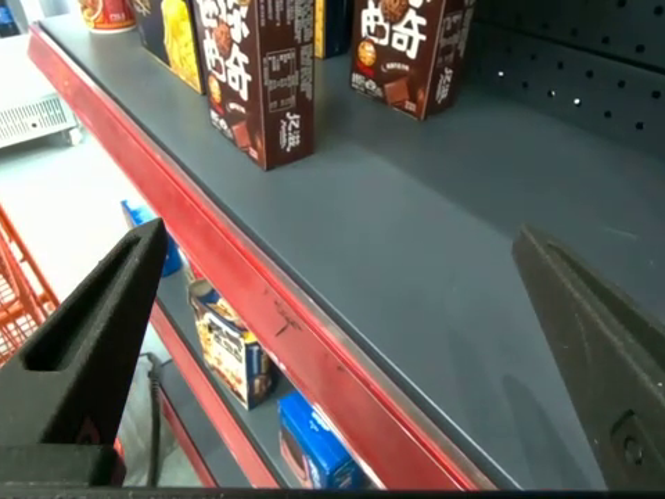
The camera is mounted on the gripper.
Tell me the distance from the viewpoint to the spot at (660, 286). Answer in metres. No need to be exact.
0.26 metres.
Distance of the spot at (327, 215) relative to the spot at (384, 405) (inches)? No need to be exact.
5 inches.
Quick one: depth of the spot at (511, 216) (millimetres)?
307 millimetres.
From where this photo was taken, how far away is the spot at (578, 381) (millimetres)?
96 millimetres.
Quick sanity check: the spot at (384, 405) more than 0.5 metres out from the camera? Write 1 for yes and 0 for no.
0
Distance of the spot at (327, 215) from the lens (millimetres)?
304 millimetres.
